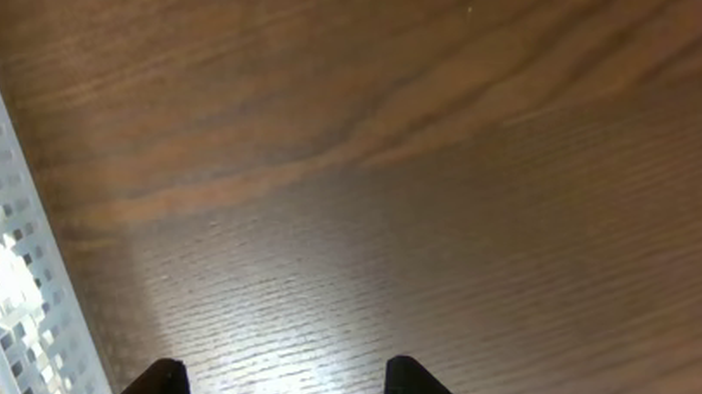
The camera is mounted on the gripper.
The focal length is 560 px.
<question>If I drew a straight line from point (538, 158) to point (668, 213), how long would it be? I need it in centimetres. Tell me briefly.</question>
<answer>Point (538, 158) and point (668, 213) are 7.3 cm apart.</answer>
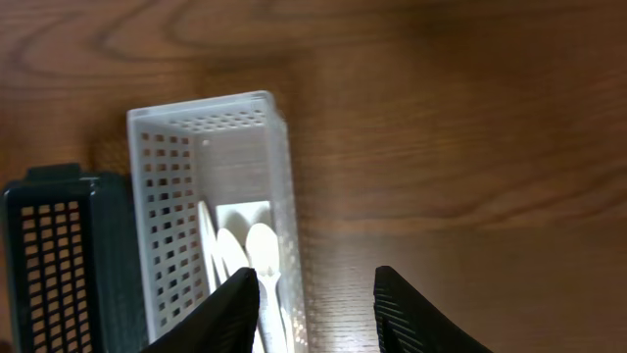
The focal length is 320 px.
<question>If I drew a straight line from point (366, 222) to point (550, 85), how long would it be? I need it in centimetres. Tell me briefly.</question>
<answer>Point (366, 222) and point (550, 85) are 21.0 cm apart.</answer>
